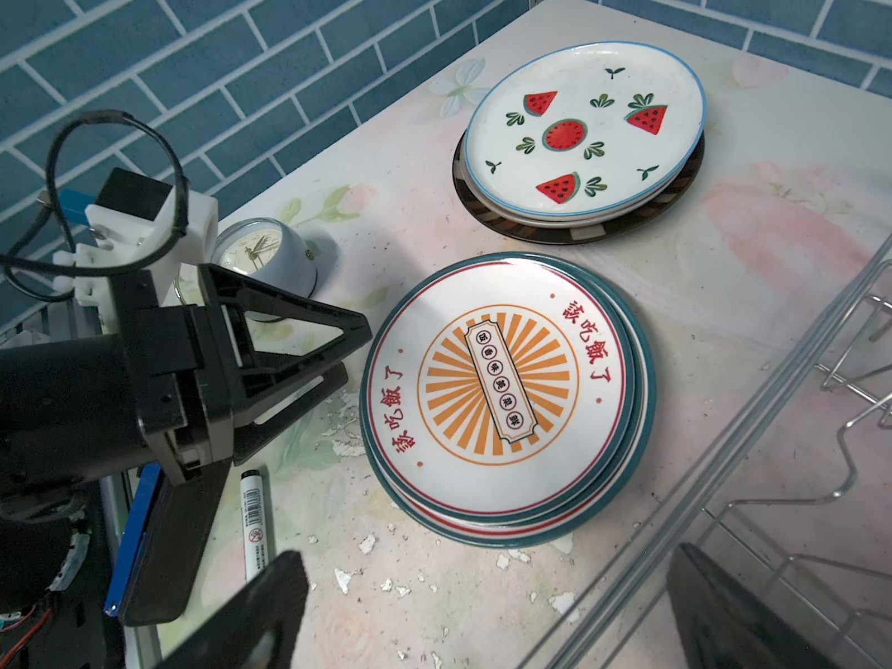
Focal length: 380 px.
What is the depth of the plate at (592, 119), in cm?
31.8
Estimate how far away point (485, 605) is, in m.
0.227
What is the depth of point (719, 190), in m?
0.330
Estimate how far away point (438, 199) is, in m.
0.395
